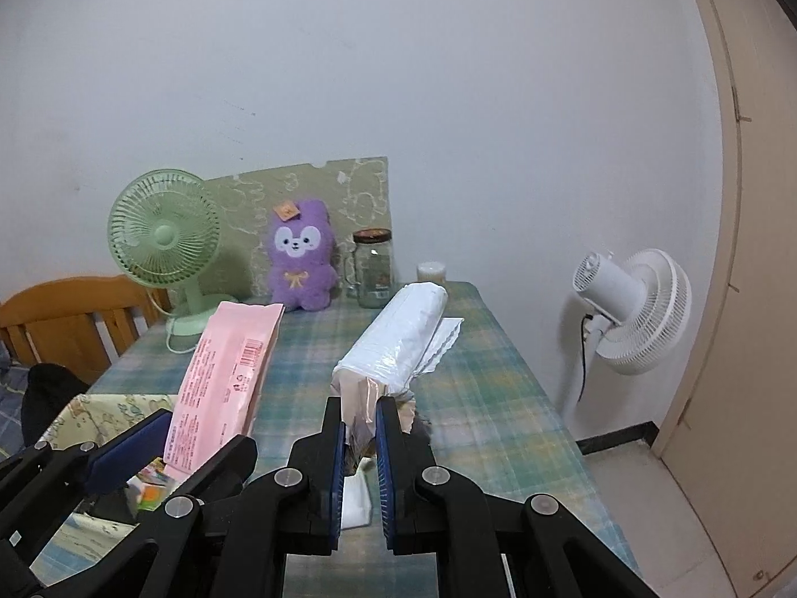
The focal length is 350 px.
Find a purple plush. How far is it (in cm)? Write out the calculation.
Pixel: (303, 275)
Endpoints: (302, 200), (304, 309)
Span in the image = sqrt((304 - 302)**2 + (309 - 200)**2) = 109 px
Physical span ~ 22.1 cm
Depth = focal length * physical span / span in the image = 350 * 22.1 / 109 = 71.0 cm
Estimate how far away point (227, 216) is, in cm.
71.4
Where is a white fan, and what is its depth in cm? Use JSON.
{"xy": [641, 299], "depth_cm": 55.0}
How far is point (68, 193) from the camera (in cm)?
65.8
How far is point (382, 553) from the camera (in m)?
0.239
